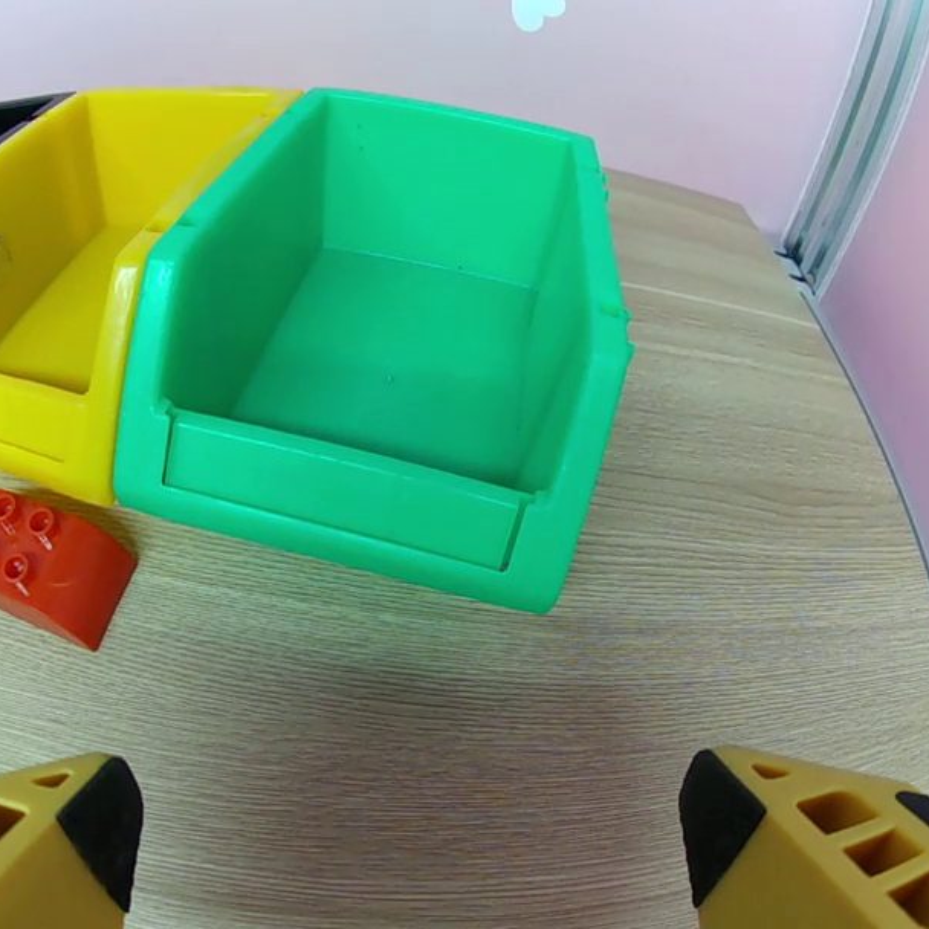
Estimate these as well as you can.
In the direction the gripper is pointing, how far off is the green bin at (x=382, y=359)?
178 mm
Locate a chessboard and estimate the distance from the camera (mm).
I can't find the chessboard in this picture.
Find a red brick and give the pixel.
(x=43, y=566)
